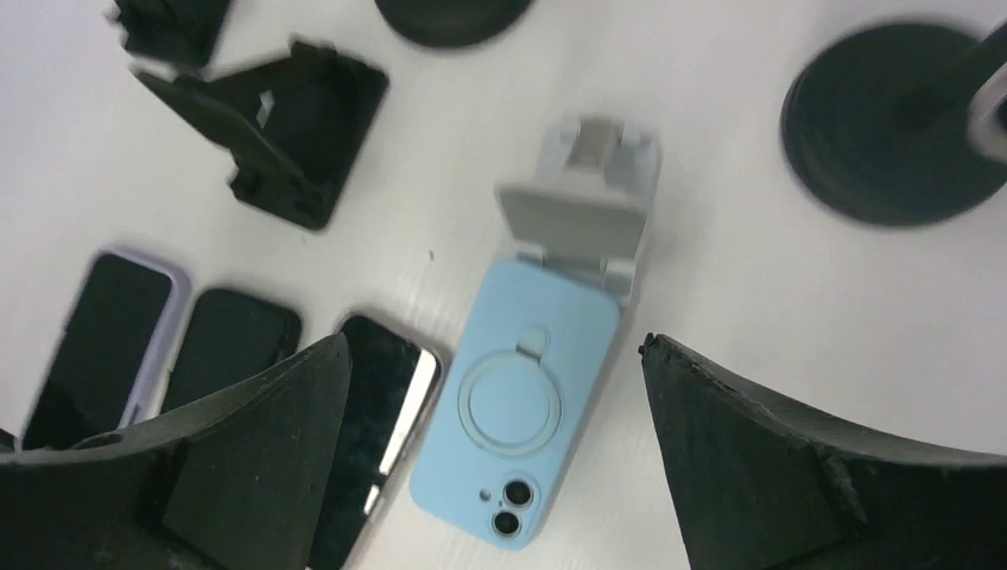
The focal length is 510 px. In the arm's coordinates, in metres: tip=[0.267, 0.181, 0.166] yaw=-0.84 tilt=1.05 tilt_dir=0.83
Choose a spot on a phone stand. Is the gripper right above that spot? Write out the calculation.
Phone stand: at (287, 112)
Going straight down, the gripper lands at: (540, 355)
Offset right in the picture ≈ -0.164 m
Offset up in the picture ≈ 0.158 m
Picture right, in the arm's axes = (cos(yaw), sin(yaw)) = (cos(-0.84), sin(-0.84)) = (0.667, -0.745)
Picture up, in the arm's axes = (-sin(yaw), cos(yaw)) = (0.745, 0.667)
Move = offset right × picture right + offset up × picture up = -0.164 × (0.667, -0.745) + 0.158 × (0.745, 0.667) = (0.008, 0.228) m
Goal = tip + move = (0.267, 0.181) + (0.008, 0.228) = (0.275, 0.409) m
Length of the move = √(0.008² + 0.228²) = 0.228 m
Lined up (within 0.02 m)? 0.228 ≥ 0.02, so no
